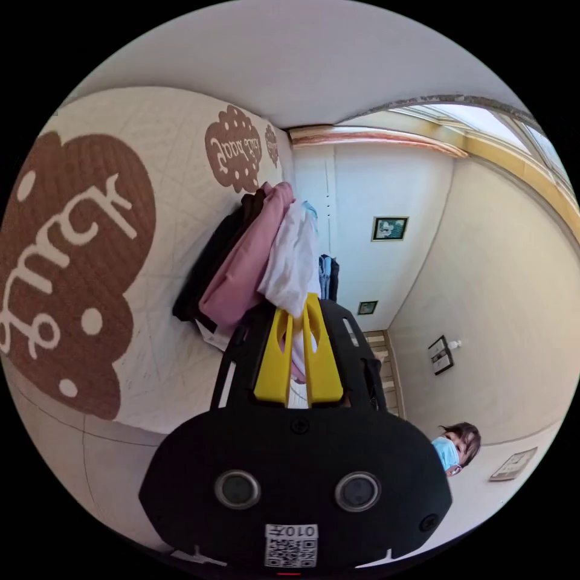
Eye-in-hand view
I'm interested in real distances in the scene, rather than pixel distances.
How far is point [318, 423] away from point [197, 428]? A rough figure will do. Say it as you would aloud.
Forty-two millimetres

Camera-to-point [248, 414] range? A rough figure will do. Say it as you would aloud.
Forty-nine millimetres

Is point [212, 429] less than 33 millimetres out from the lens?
No

